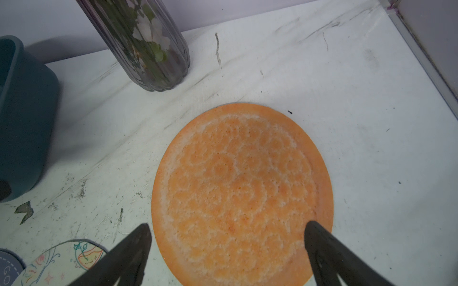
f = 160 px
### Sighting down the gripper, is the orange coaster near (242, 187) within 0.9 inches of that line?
No.

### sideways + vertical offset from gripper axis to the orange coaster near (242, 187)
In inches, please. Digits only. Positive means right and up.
(0.7, -1.9)

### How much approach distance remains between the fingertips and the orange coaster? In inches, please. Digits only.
3.6

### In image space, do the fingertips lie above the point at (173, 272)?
Yes.

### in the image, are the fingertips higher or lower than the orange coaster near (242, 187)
Lower.

